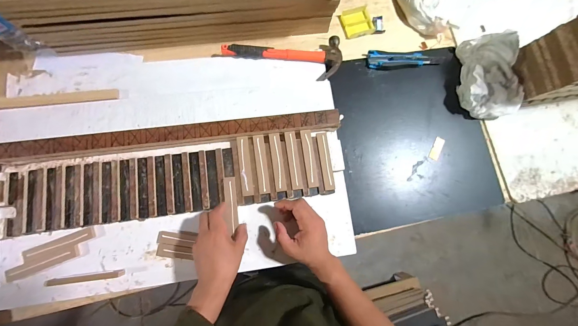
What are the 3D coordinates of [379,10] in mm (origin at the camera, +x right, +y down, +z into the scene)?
(214, -360, 582)

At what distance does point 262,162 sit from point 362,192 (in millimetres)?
218

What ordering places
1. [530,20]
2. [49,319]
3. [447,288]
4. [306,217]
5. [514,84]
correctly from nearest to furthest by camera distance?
[306,217], [514,84], [530,20], [49,319], [447,288]

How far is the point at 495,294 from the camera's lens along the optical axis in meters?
1.344

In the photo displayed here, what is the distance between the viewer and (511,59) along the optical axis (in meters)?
0.509

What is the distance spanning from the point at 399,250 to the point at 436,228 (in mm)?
236

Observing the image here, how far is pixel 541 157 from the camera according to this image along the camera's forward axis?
0.545 meters

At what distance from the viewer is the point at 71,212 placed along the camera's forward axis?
0.435 meters

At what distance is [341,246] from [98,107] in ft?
1.749

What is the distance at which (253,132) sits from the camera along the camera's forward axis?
1.526 feet

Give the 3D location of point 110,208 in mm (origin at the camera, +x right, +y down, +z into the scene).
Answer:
(-317, 81, 437)

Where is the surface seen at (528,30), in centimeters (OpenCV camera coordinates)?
(54.7, -30.2, 56.3)

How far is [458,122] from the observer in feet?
1.816

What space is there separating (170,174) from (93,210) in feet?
0.465

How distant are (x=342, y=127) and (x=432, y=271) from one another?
1.189m

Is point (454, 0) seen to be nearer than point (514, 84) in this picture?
No

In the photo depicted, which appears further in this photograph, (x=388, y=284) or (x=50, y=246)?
(x=388, y=284)

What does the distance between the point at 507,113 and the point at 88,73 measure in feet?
2.880

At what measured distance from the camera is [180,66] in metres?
0.522

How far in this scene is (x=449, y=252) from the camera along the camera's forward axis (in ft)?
4.274

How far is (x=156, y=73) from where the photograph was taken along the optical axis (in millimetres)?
511

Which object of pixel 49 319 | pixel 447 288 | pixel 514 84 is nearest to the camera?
pixel 514 84

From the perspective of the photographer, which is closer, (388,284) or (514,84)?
(514,84)
